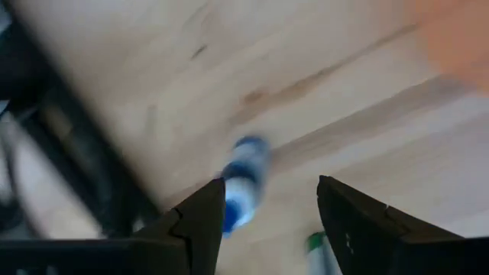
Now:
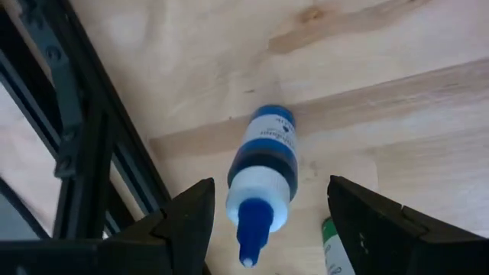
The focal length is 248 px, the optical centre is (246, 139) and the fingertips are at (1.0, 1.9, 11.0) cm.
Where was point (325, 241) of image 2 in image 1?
[307, 254]
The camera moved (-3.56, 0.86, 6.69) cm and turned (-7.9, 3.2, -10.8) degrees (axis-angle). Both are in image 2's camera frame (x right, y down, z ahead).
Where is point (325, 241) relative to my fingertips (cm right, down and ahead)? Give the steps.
In image 1: (307, 254)
Lens distortion: small
Corrected for the turn = (307, 254) rotated by (7.9, -3.2, 10.8) degrees = (272, 221)
Disparity in x = 272 - 325 = -53 px
Pixels from centre = 272 - 246 = 26 px
Depth = (focal length * move right - pixels from centre * move ahead) / disparity = (248 * (-3.56) - 26 * 6.69) / (-53) = (-882.88 - 173.94) / (-53) = -1056.82 / (-53) = 19.9 cm
Right of the camera = (x - centre x) * depth / focal length = (325 - 246) * 19.9 / 248 = 6.3 cm
Down from the camera = (y - centre y) * depth / focal length = (241 - 139) * 19.9 / 248 = 8.2 cm
Offset = (right, down, depth) - fingertips = (6.3, 8.2, 19.9) - (1.0, 1.9, 11.0) = (5.3, 6.3, 8.9) cm
If I closed now, would that point be between the fingertips? no
